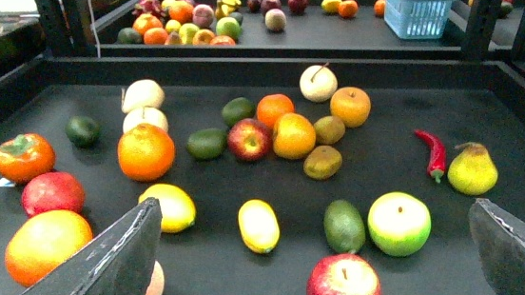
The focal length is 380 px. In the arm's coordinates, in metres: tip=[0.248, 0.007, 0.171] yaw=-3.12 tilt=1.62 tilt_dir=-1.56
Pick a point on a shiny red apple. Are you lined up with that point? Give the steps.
Shiny red apple: at (343, 286)
Where the gripper would land if lowered vertically: below the image
Gap right in the image ≈ 0.056 m
Gap up in the image ≈ 0.224 m
Image right, in the arm's axes = (cos(yaw), sin(yaw)) = (cos(-3.12), sin(-3.12)) = (-1.000, -0.022)
Image up, in the arm's axes = (-sin(yaw), cos(yaw)) = (0.022, -1.000)
Move = gap right × image right + gap up × image up = 0.056 × (-1.000, -0.022) + 0.224 × (0.022, -1.000) = (-0.051, -0.225) m
Target = tip + move = (0.248, 0.007) + (-0.051, -0.225) = (0.197, -0.218) m
Length of the move = √((-0.051)² + (-0.225)²) = 0.231 m
Lined up (within 0.02 m)? 0.231 ≥ 0.02, so no
